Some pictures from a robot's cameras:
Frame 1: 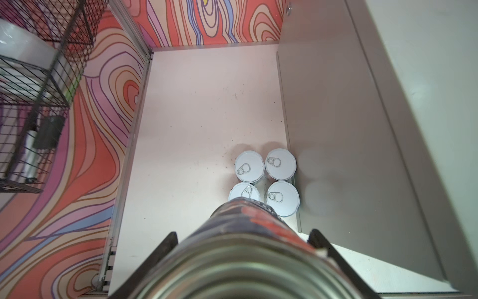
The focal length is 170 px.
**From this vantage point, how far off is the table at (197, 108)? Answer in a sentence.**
In this image, the depth of the table at (197, 108) is roughly 542mm.

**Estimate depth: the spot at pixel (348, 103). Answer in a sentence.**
Along the camera's viewing axis, the spot at pixel (348, 103) is 191mm out.

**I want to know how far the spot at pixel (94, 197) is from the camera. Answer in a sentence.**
The spot at pixel (94, 197) appears at a camera distance of 443mm.

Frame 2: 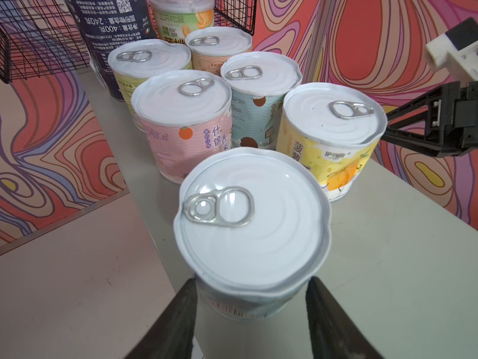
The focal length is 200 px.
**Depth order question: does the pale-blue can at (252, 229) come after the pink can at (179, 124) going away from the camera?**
No.

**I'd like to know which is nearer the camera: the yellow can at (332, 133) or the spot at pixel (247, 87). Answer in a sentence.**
Of the yellow can at (332, 133) and the spot at pixel (247, 87), the lower depth value goes to the yellow can at (332, 133).

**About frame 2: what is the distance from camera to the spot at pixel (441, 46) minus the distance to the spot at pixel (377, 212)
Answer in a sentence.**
From the viewpoint, the spot at pixel (441, 46) is farther than the spot at pixel (377, 212) by approximately 52mm.

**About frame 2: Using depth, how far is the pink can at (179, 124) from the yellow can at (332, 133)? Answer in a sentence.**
The straight-line distance between the pink can at (179, 124) and the yellow can at (332, 133) is 103mm.

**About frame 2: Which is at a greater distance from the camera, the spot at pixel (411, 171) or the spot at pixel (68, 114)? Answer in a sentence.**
Out of the spot at pixel (411, 171) and the spot at pixel (68, 114), the one further from the camera is the spot at pixel (411, 171).

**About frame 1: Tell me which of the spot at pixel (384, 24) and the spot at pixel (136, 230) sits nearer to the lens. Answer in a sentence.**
Weighing the spot at pixel (384, 24) against the spot at pixel (136, 230) for camera distance, the nearer is the spot at pixel (384, 24).

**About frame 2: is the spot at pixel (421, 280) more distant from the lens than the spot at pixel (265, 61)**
No.

